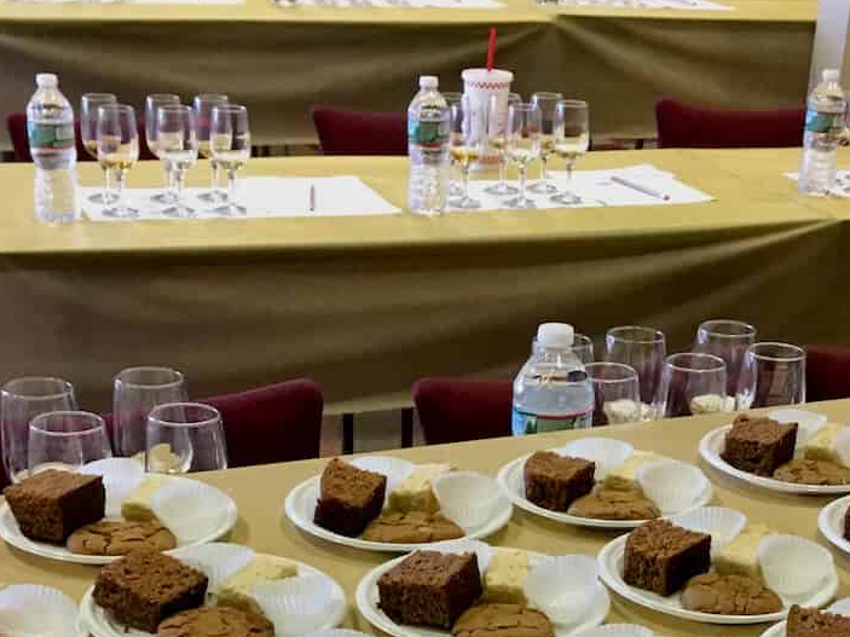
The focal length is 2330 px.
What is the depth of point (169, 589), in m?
2.249
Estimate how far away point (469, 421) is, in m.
3.013
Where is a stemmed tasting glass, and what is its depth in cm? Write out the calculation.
Location: (117, 155)
Edge pixels: (116, 104), (117, 218)
Apparent size = sqrt((117 - 116)^2 + (218 - 104)^2) = 114 px
True size: about 17.1 cm
Distance = focal length * true size / apparent size = 2330 * 17.1 / 114 = 349.5 cm
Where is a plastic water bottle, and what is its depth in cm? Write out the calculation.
Location: (52, 152)
Edge pixels: (45, 75), (59, 224)
Apparent size = sqrt((59 - 45)^2 + (224 - 75)^2) = 150 px
True size: about 21.8 cm
Distance = focal length * true size / apparent size = 2330 * 21.8 / 150 = 338.6 cm
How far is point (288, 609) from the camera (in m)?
2.255
